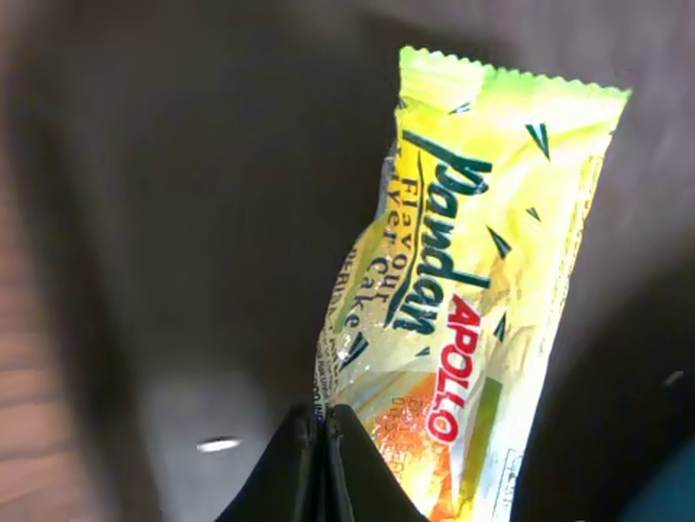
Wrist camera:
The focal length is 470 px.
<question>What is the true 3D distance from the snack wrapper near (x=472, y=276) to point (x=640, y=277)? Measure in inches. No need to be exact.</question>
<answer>Straight line: 3 inches.</answer>
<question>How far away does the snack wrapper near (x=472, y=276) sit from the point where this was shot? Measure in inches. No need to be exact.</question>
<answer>The depth is 4 inches.</answer>
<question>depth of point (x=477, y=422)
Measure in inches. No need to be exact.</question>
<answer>It's roughly 4 inches from the lens.</answer>
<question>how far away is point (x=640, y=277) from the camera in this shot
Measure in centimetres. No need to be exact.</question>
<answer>It's roughly 14 centimetres from the lens.</answer>
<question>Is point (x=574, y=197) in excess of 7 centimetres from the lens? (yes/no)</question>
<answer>yes</answer>
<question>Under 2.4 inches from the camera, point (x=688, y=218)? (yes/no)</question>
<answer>no</answer>
